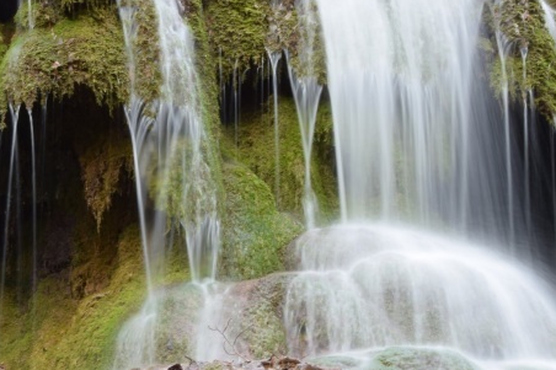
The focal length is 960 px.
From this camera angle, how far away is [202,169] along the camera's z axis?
8586mm

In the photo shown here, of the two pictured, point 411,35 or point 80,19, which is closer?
point 80,19

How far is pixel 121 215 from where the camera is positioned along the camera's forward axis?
29.1 feet

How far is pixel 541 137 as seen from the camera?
1044 cm

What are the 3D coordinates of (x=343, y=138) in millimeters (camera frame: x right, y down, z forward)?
(647, -472, 9798)

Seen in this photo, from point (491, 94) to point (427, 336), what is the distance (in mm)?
3696

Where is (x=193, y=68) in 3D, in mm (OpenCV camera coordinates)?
(-814, -1133, 9270)

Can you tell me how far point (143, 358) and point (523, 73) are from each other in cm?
513

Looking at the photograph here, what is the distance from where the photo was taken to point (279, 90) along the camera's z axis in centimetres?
1010

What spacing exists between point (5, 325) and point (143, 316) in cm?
213

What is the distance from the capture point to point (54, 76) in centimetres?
806

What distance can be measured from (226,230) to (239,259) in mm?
316

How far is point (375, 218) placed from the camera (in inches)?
376

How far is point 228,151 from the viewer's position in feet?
31.6

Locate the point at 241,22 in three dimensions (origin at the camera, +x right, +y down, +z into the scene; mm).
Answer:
(-384, -1723, 10179)

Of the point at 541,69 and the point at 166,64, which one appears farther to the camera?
the point at 541,69

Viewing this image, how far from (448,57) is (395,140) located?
1188 millimetres

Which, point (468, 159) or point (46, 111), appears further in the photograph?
point (468, 159)

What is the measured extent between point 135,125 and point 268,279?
182 centimetres

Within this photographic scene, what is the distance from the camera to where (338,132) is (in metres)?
9.80

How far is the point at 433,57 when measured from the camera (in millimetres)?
10350
